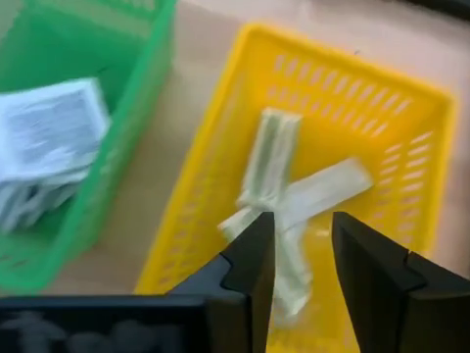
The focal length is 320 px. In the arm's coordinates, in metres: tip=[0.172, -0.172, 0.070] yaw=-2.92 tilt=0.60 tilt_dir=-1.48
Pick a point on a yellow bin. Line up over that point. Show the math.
Yellow bin: at (399, 89)
Where the gripper would land: (286, 237)
Offset right in the picture ≈ 0.053 m
Offset up in the picture ≈ 0.073 m
Picture right, in the arm's axes = (cos(yaw), sin(yaw)) = (cos(-2.92), sin(-2.92)) = (-0.976, -0.220)
Picture up, in the arm's axes = (-sin(yaw), cos(yaw)) = (0.220, -0.976)
Move = offset right · picture right + offset up · picture up = 0.053 · (-0.976, -0.220) + 0.073 · (0.220, -0.976) = (-0.036, -0.083) m
Target = tip + move = (0.172, -0.172) + (-0.036, -0.083) = (0.136, -0.255) m
Distance to move = √((-0.036)² + (-0.083)²) = 0.090 m
Lined up before moving (within 0.02 m)? 0.090 ≥ 0.02, so no
